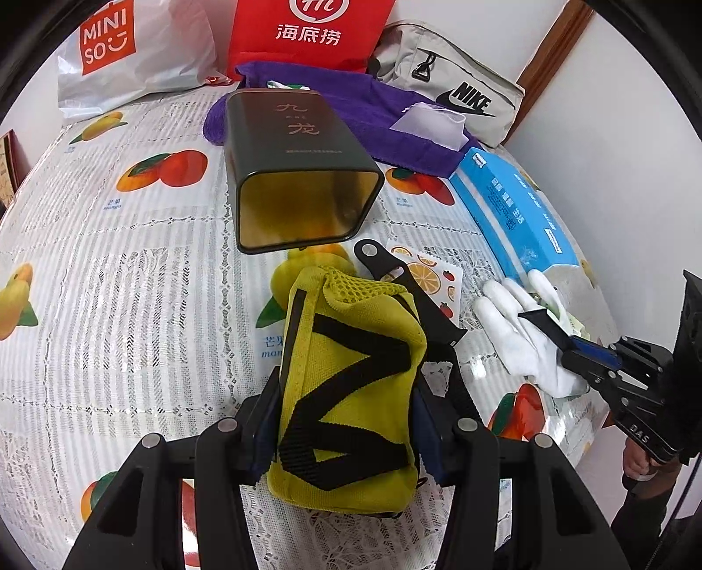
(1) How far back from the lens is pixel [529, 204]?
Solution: Estimated at 20.6 cm.
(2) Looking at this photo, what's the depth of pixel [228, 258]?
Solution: Maybe 15.0 cm.
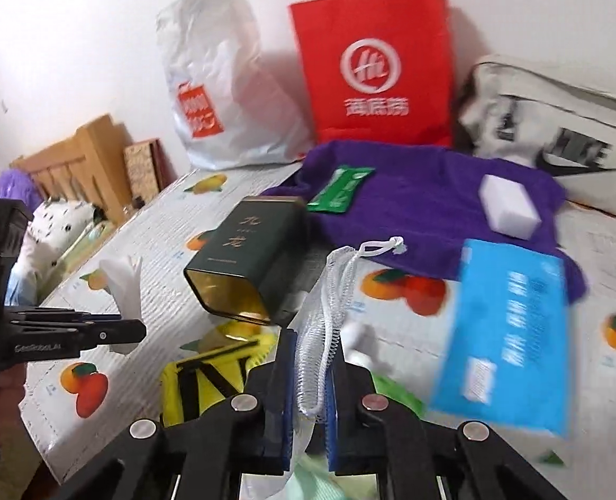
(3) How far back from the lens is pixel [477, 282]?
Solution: Estimated at 21.3 cm.
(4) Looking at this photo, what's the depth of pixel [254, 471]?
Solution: Maybe 6.2 cm.
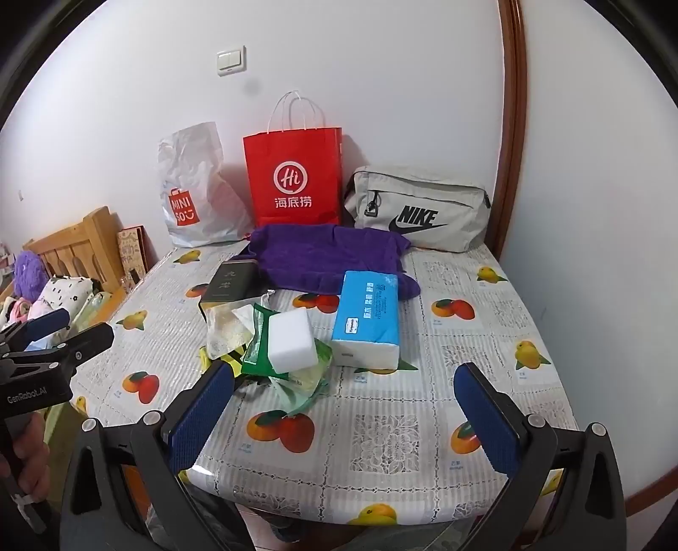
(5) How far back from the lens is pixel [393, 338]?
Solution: Estimated at 32.4 cm.
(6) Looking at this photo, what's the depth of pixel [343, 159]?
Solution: Maybe 67.3 cm.
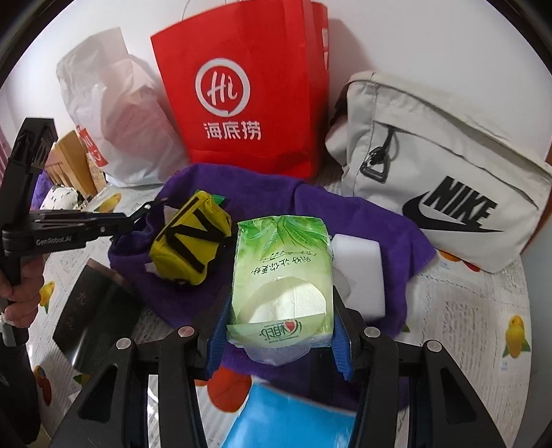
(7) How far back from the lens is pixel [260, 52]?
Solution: Estimated at 19.0 cm.
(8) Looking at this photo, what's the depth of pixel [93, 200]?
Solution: Maybe 38.7 cm.
